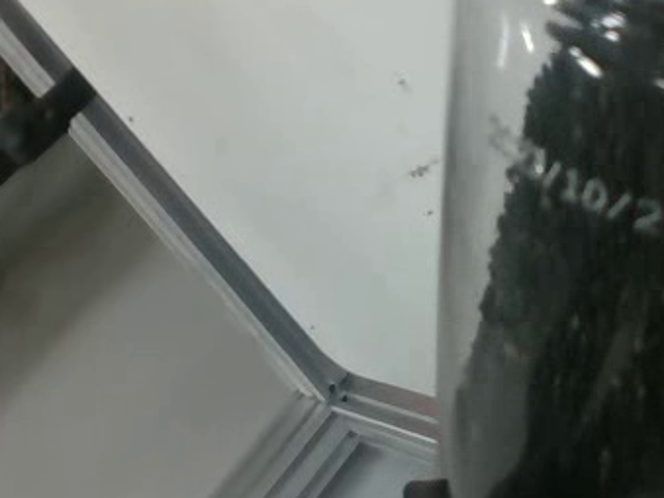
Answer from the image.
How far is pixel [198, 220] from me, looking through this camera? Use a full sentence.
Pixel [198, 220] has a depth from the camera of 101.6 cm.

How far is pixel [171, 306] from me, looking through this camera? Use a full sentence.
Pixel [171, 306] has a depth from the camera of 157.6 cm.

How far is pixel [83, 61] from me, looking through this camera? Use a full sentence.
Pixel [83, 61] has a depth from the camera of 72.7 cm.

